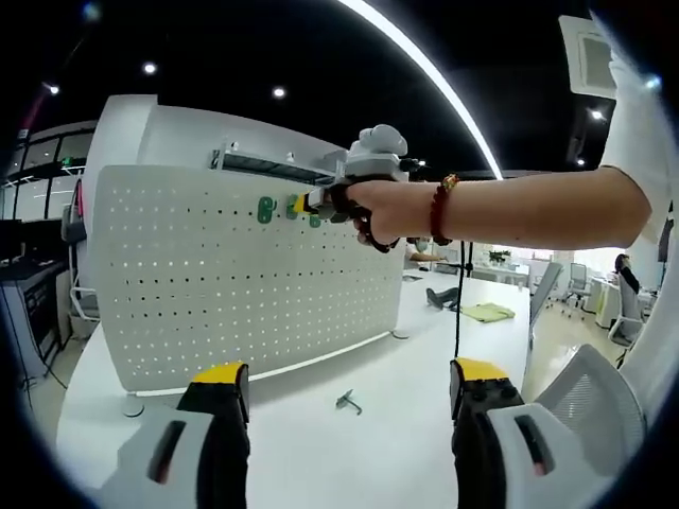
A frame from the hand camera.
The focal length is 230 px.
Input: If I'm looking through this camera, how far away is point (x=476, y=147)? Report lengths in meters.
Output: It's about 3.480 meters away.
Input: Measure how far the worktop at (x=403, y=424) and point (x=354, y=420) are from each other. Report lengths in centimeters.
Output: About 7.8 centimeters, straight-line.
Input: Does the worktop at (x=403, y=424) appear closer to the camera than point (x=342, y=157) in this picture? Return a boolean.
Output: true
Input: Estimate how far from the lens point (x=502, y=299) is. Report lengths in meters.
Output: It's about 1.070 meters away.
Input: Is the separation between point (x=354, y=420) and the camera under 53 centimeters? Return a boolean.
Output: true
